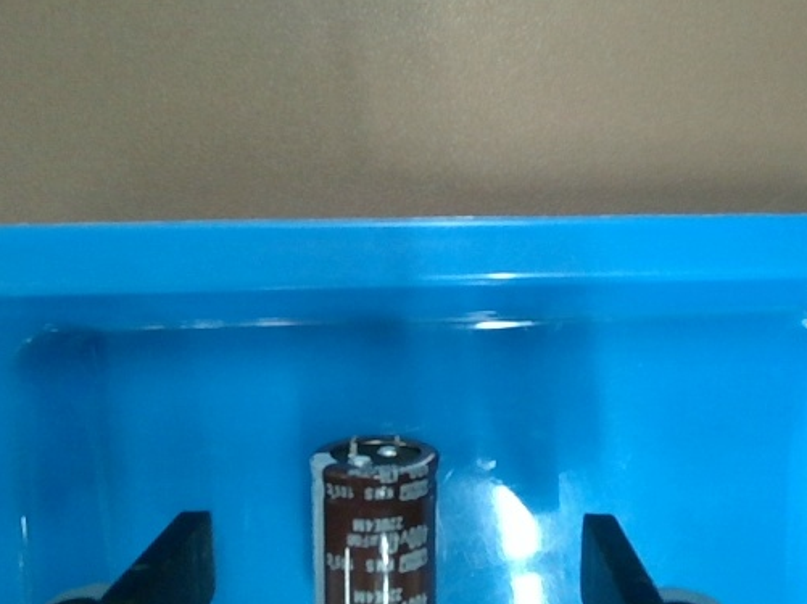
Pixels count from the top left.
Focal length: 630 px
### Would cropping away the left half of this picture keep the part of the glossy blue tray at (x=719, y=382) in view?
yes

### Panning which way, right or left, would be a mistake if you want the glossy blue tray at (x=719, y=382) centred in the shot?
left

